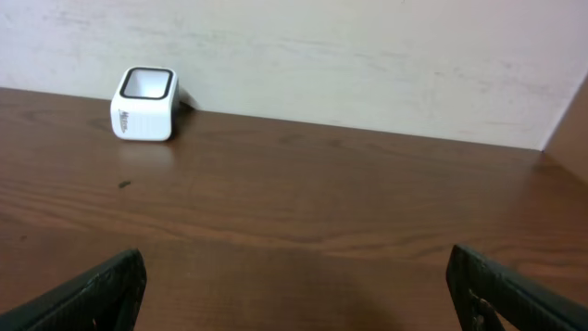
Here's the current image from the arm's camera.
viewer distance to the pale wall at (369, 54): 54.8 cm
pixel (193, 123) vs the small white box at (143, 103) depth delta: 10.0 cm
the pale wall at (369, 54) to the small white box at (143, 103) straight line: 39.3 cm
